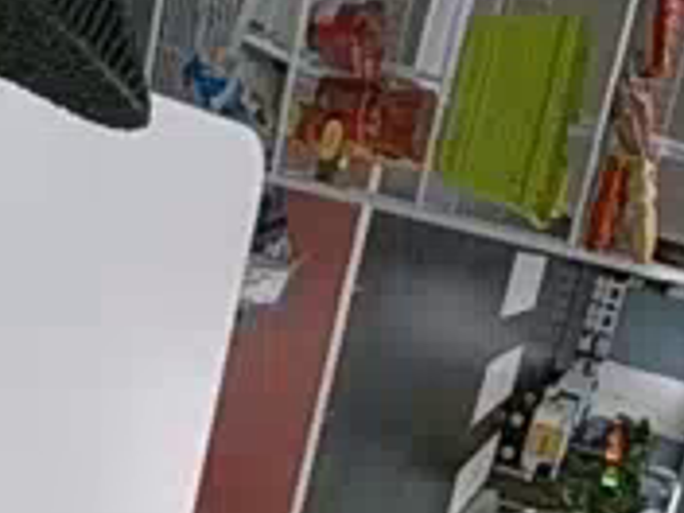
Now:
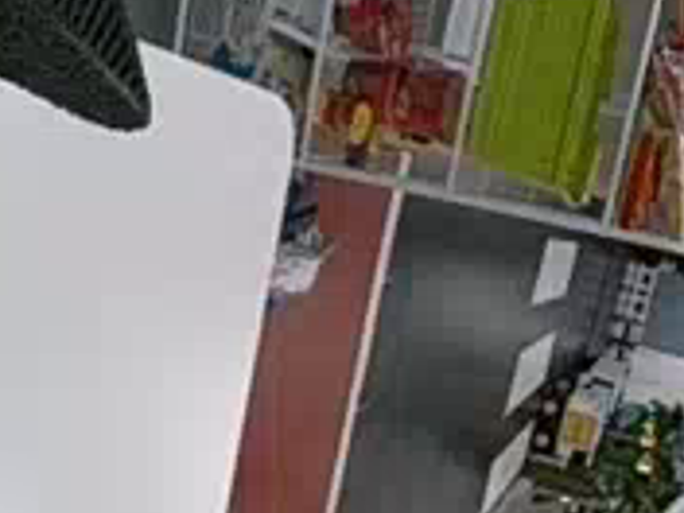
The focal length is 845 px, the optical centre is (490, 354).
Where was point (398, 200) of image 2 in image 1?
[367, 215]
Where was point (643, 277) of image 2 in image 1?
[611, 292]
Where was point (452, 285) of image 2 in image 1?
[421, 297]
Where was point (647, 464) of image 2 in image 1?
[611, 478]
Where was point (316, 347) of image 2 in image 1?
[283, 358]
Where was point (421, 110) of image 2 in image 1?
[392, 128]
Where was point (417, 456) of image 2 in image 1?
[383, 467]
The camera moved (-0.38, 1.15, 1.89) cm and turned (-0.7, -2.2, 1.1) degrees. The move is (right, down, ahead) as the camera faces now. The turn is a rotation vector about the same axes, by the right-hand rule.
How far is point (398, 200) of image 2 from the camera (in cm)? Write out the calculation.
Same point in image 1: (367, 215)
Lens distortion: small
Without the rotation = (367, 215) rotated by (0.7, 2.2, -1.1) degrees = (397, 207)
Parallax in y = 207 - 200 = 7 px, too small to triangulate
Depth by eye ≈ 315.6 cm
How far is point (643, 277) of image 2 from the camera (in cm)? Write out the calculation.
Same point in image 1: (611, 292)
Lens distortion: small
Without the rotation = (611, 292) rotated by (0.7, 2.2, -1.1) degrees = (643, 279)
Parallax in y = 279 - 277 = 2 px, too small to triangulate
Depth by eye ≈ 1354.4 cm
